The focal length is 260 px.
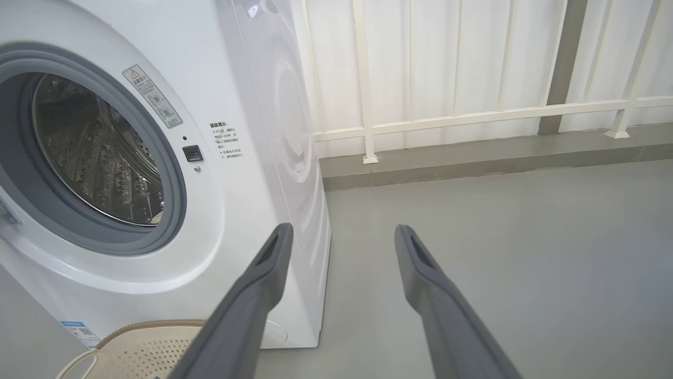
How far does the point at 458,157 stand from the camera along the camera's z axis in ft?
3.565

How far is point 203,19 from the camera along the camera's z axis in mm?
255

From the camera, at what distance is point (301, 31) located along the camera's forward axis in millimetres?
920

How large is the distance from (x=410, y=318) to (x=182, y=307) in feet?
1.498

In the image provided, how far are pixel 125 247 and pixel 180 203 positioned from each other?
0.538ft

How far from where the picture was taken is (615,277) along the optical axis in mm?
540

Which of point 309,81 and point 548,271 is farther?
point 309,81

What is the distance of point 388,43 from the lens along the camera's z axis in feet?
3.165

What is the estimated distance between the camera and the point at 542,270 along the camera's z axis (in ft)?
1.967

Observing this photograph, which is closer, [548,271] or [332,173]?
[548,271]

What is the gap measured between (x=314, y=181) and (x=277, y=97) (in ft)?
0.915

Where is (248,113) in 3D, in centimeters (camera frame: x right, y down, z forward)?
(-10.8, -9.0, 30.8)

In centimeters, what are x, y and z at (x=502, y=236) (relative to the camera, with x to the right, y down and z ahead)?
(46.5, 13.4, 72.5)

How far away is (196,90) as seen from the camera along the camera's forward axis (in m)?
0.288

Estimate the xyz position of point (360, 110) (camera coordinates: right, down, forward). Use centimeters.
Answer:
(9.3, -32.3, 107.1)

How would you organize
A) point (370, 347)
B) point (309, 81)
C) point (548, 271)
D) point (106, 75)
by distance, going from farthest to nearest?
point (309, 81) → point (548, 271) → point (370, 347) → point (106, 75)

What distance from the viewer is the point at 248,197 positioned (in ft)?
1.151

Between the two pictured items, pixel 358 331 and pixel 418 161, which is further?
pixel 418 161

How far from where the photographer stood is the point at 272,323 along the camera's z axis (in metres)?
0.479

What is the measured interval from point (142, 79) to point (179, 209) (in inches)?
7.32

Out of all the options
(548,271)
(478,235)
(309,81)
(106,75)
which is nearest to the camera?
(106,75)

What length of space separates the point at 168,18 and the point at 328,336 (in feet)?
1.944

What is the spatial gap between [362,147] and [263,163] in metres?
0.882
